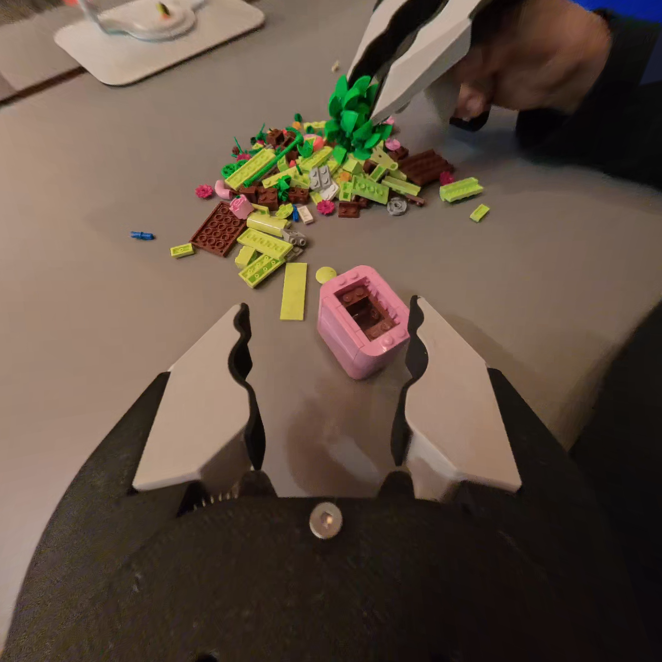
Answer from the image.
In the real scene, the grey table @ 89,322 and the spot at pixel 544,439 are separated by 0.26 meters, point to point.
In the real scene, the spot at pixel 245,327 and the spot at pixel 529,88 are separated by 0.28 meters, point to point.
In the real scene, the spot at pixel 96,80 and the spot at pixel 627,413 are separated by 0.57 meters, point to point.
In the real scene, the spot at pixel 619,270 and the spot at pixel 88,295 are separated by 0.40 meters, point to point.
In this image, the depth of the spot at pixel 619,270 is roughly 0.21 meters.
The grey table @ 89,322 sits 0.20 meters from the camera.
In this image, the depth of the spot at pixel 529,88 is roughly 0.21 meters.
